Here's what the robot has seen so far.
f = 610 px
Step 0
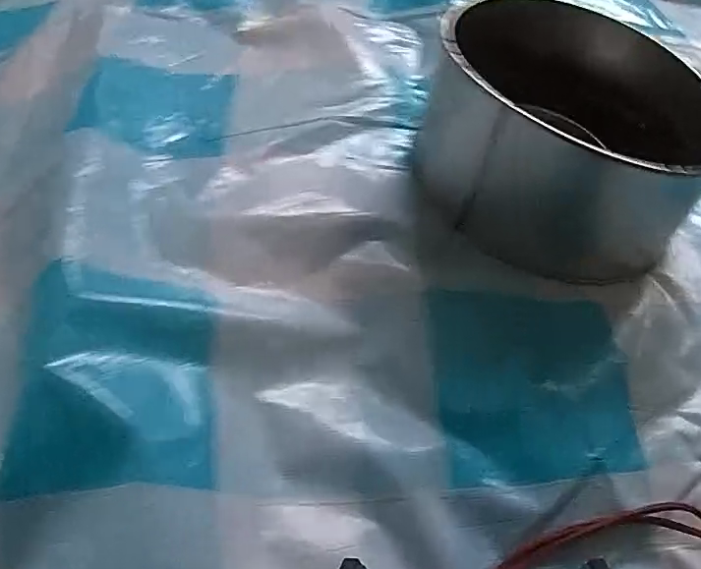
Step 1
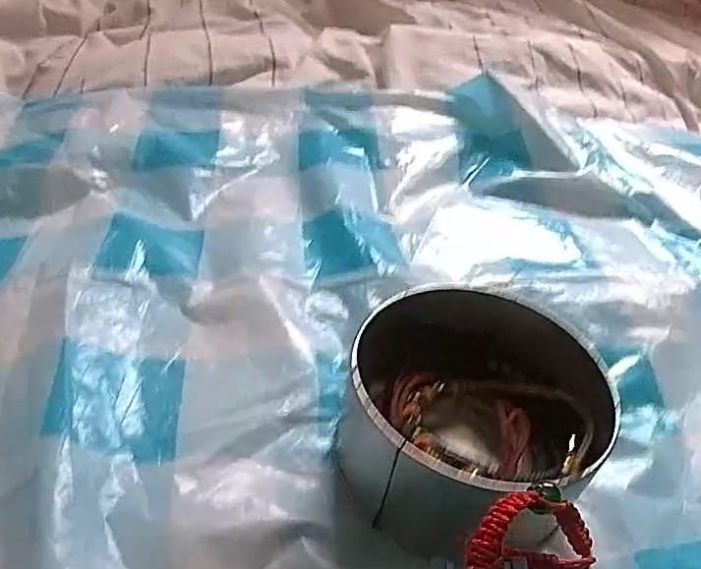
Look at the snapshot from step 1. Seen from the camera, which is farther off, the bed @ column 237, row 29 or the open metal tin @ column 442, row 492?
Comparing how far the bed @ column 237, row 29 and the open metal tin @ column 442, row 492 are from the camera, the farther is the bed.
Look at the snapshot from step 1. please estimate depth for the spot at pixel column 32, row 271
Relative to the camera, the spot at pixel column 32, row 271 sits at a depth of 288mm.
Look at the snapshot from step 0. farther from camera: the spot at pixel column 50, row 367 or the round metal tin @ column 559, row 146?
Of the spot at pixel column 50, row 367 and the round metal tin @ column 559, row 146, the one with the larger depth is the round metal tin @ column 559, row 146.
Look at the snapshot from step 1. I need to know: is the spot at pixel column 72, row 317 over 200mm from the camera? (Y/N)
Y
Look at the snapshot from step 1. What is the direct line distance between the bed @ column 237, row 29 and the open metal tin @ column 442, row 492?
The direct distance between the bed @ column 237, row 29 and the open metal tin @ column 442, row 492 works out to 520mm.
